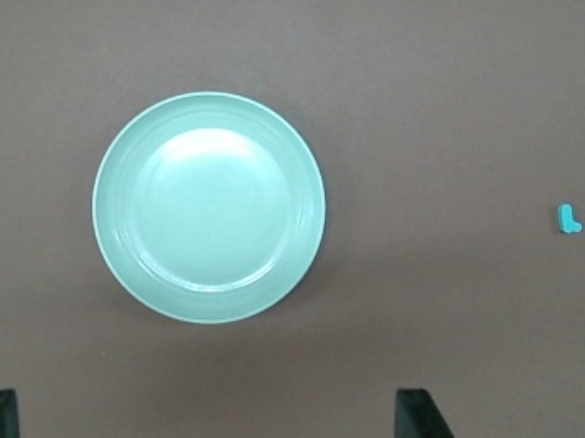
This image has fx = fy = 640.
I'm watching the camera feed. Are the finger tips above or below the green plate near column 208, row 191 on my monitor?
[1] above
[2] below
[2] below
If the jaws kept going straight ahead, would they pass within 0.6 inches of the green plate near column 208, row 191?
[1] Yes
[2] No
[2] No
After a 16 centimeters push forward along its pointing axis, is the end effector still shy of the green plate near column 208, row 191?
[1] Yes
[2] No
[1] Yes
